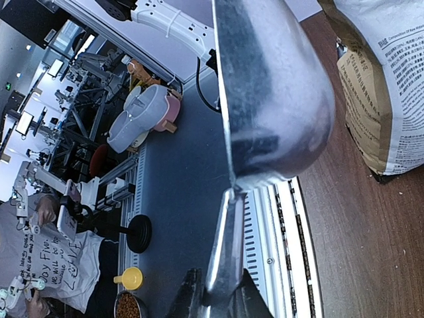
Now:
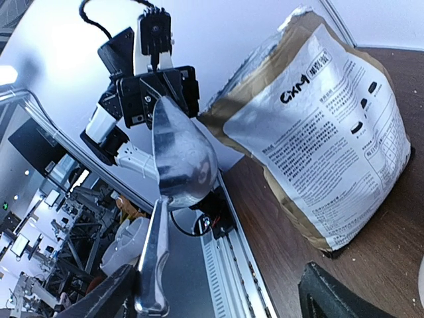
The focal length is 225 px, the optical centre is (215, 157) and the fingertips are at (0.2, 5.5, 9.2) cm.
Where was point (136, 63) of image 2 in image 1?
out of view
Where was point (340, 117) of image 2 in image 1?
out of view
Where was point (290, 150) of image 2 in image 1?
[403, 54]
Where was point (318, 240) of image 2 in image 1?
[379, 161]
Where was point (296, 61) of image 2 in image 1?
out of view
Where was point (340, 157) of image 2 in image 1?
out of view
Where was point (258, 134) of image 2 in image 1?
[374, 18]
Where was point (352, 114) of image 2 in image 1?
out of view
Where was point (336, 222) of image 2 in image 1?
[411, 154]
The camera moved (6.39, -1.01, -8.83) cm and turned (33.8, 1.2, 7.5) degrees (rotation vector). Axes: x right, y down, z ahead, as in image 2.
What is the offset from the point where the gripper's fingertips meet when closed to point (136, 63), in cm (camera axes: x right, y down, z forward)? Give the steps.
Same point in image 1: out of view, so can't triangulate
Estimated depth: about 25.0 cm
Right of the camera: about -9.8 cm
Down from the camera: about -11.5 cm
From the fingertips = (right, down, depth) - fingertips = (-9.8, -11.5, 25.0) - (0.2, 5.5, 9.2) = (-10.0, -17.0, 15.8) cm
Would the fingertips close on that exact spot? no
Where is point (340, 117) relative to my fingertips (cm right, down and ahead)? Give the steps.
Same point in image 1: out of view, so can't triangulate
Estimated depth: about 22.7 cm
Right of the camera: about 14.3 cm
Down from the camera: about -4.5 cm
From the fingertips = (right, down, depth) - fingertips = (14.3, -4.5, 22.7) - (0.2, 5.5, 9.2) = (14.1, -10.0, 13.5) cm
Would the fingertips close on that exact spot? no
